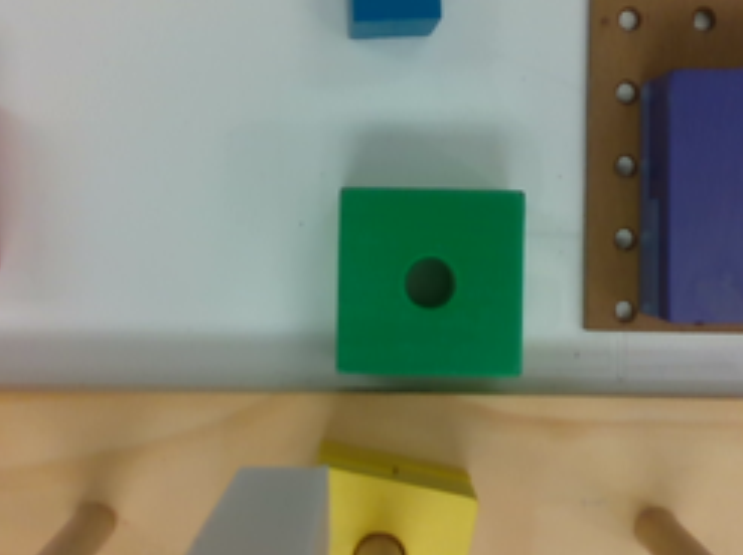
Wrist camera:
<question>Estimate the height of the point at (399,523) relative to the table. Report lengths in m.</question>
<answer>0.049 m.</answer>
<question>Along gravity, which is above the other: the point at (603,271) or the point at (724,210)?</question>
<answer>The point at (724,210).</answer>
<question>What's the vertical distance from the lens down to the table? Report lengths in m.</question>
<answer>0.325 m.</answer>
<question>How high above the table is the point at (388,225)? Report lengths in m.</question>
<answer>0.030 m.</answer>
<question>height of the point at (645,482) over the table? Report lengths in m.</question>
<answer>0.016 m.</answer>
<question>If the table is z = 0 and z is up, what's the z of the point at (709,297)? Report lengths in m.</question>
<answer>0.031 m.</answer>
